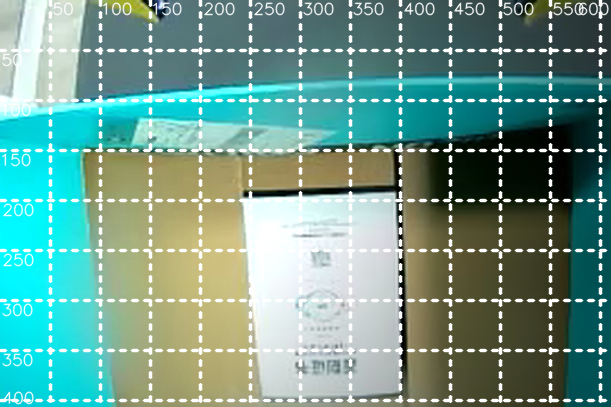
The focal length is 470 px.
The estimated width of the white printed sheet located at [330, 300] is 0.11 metres.
